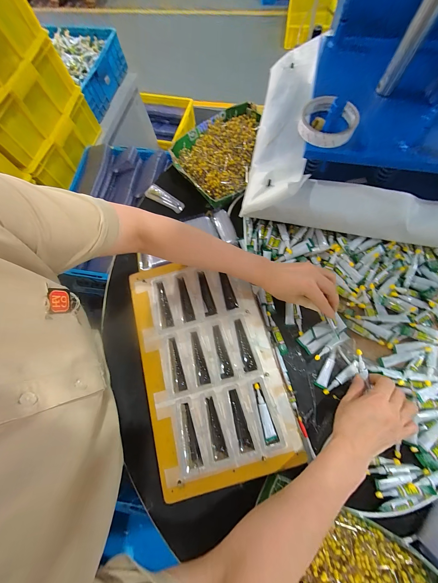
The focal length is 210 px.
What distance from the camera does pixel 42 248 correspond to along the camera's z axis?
0.215m

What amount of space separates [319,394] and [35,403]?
0.404 m

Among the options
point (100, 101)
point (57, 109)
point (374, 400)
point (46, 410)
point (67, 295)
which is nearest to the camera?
point (46, 410)

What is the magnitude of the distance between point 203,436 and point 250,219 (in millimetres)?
427

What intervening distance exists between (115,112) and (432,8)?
124.8cm

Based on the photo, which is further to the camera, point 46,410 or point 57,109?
point 57,109

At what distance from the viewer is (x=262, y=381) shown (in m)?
0.360

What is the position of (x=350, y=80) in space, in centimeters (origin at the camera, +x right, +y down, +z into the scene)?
(27.9, -44.7, 45.4)

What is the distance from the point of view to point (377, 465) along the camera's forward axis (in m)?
0.345

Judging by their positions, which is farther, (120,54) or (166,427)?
(120,54)

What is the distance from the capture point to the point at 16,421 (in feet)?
0.519

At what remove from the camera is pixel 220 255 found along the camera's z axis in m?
0.335

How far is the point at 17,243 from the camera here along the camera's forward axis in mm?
187

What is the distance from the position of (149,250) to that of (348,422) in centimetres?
37.8

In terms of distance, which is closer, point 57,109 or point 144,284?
point 144,284

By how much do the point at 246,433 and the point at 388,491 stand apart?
23.4cm

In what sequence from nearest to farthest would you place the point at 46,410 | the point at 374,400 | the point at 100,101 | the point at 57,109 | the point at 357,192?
the point at 46,410 < the point at 374,400 < the point at 357,192 < the point at 57,109 < the point at 100,101

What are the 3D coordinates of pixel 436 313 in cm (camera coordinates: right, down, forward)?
(40.3, 4.1, 39.8)

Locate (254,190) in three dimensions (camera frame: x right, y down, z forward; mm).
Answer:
(71, -203, 433)

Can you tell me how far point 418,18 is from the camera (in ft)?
1.014

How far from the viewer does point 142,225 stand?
31.3 cm

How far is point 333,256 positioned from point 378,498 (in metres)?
0.407

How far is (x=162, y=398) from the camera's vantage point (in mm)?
364
